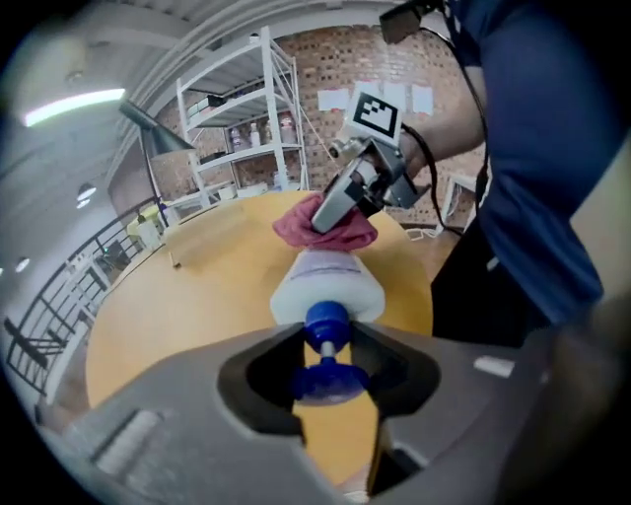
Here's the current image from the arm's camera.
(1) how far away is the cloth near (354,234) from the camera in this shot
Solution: Close to 0.175 m.
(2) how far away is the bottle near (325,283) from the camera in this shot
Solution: Close to 0.120 m.
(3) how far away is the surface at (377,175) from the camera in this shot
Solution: Close to 0.162 m.
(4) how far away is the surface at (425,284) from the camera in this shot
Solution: Close to 0.194 m.
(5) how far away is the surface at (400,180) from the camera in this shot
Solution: Close to 0.165 m.
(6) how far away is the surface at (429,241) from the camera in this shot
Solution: Close to 1.515 m.
